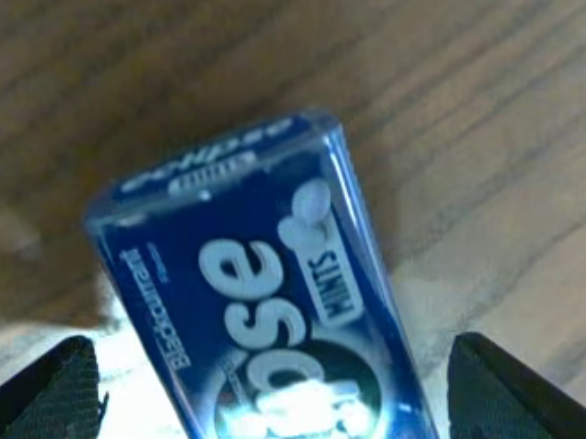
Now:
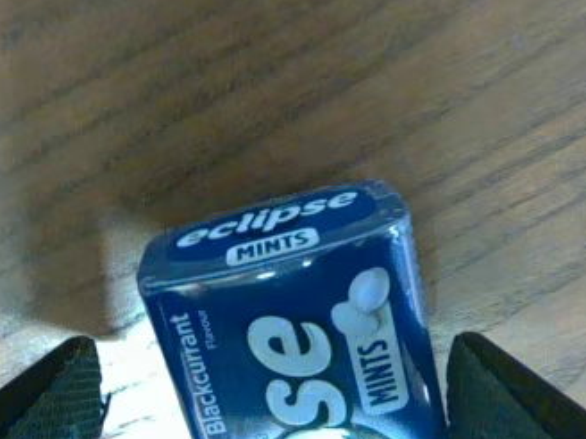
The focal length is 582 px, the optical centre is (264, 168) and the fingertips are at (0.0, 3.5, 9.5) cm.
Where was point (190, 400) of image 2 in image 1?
[150, 337]
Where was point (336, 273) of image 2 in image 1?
[277, 190]
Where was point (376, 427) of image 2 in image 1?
[336, 339]
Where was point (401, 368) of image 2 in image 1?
[352, 277]
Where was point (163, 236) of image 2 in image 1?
[107, 185]
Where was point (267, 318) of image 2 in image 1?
[216, 242]
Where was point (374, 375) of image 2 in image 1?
[327, 287]
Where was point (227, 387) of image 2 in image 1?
[185, 317]
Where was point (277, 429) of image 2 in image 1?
[240, 354]
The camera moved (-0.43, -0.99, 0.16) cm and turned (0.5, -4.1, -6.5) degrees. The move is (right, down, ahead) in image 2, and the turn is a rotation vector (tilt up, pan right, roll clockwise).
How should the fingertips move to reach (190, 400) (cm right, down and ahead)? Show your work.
In image 1: (150, 337)
Lens distortion: small
Without the rotation = (150, 337) rotated by (-0.5, 4.1, 6.5) degrees = (174, 329)
Parallax in y = 329 - 400 = -71 px
Pixels from centre = 329 - 168 = 161 px
Depth = (focal length × move down - pixels from centre × move ahead) / parallax = (582 × (-0.99) - 161 × 0.16) / (-71) = (-576.18 - 25.76) / (-71) = -601.94 / (-71) = 8.5 cm
Right of the camera = (x - centre x) × depth / focal length = (190 - 264) × 8.5 / 582 = -1.1 cm
Down from the camera = (y - centre y) × depth / focal length = (400 - 168) × 8.5 / 582 = 3.4 cm
Offset = (right, down, depth) - fingertips = (-1.1, 3.4, 8.5) - (0.0, 3.5, 9.5) = (-1.1, -0.1, -1.0) cm
Between the fingers? yes
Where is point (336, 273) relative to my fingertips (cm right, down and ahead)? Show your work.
In image 1: (277, 190)
Lens distortion: small
Without the rotation = (277, 190) rotated by (-0.5, 4.1, 6.5) degrees = (316, 199)
Parallax in y = 199 - 273 = -74 px
Pixels from centre = 199 - 168 = 31 px
Depth = (focal length × move down - pixels from centre × move ahead) / parallax = (582 × (-0.99) - 31 × 0.16) / (-74) = (-576.18 - 4.96) / (-74) = -581.14 / (-74) = 7.9 cm
Right of the camera = (x - centre x) × depth / focal length = (336 - 264) × 7.9 / 582 = 1.0 cm
Down from the camera = (y - centre y) × depth / focal length = (273 - 168) × 7.9 / 582 = 1.4 cm
Offset = (right, down, depth) - fingertips = (1.0, 1.4, 7.9) - (0.0, 3.5, 9.5) = (1.0, -2.1, -1.6) cm
Between the fingers? no
